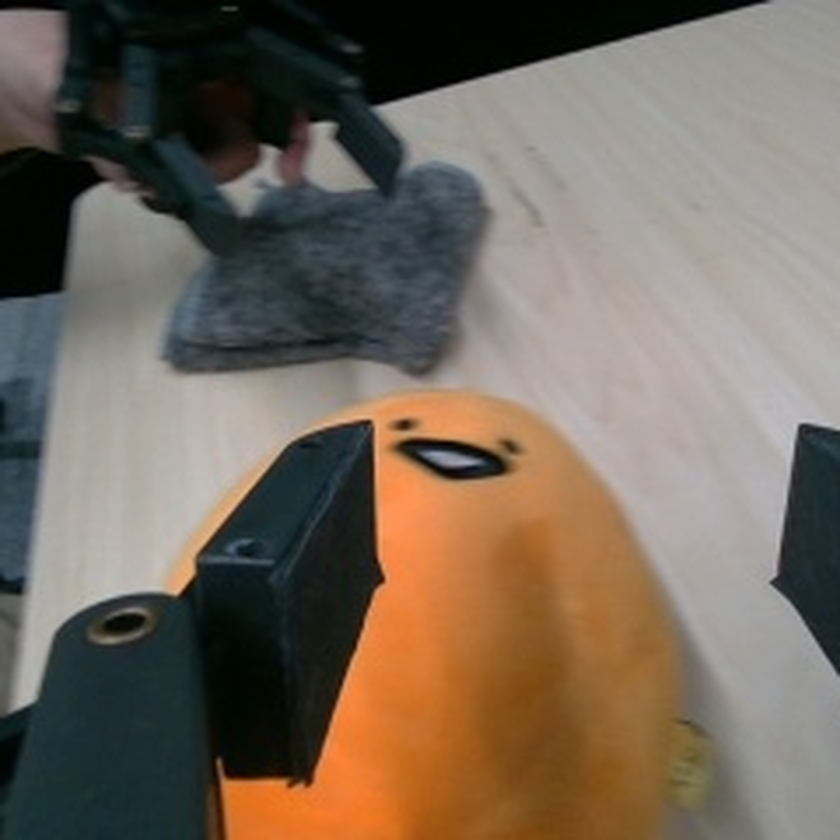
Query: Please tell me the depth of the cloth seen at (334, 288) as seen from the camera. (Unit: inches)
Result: Around 13.6 in.
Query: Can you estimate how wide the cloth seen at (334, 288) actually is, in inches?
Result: Around 5.0 in, I'd say.
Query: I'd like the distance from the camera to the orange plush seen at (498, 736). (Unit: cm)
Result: Around 14.7 cm.
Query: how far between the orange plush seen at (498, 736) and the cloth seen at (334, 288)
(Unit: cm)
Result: Somewhere around 24.4 cm.
